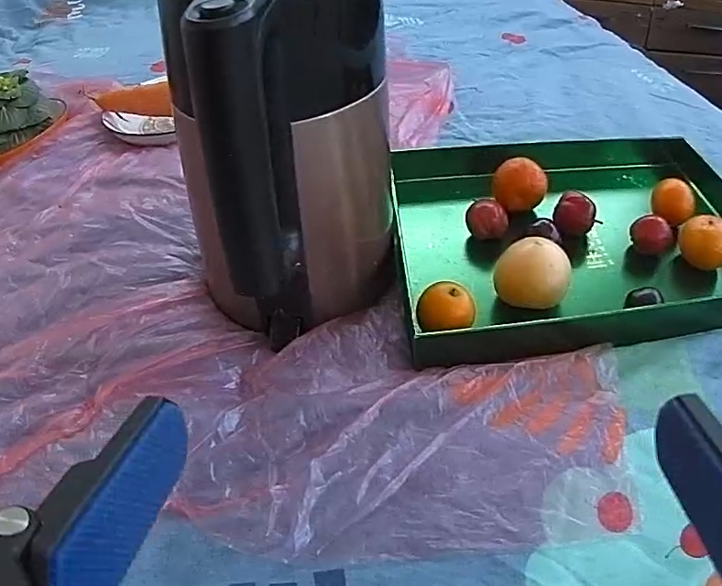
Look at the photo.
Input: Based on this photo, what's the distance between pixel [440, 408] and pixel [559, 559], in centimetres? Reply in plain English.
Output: approx 10.6 centimeters
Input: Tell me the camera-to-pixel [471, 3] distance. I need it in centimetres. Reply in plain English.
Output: 94.5 centimeters.
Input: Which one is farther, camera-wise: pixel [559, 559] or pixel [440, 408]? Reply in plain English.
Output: Pixel [440, 408] is more distant.
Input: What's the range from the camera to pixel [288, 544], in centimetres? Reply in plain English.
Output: Approximately 26.3 centimeters.
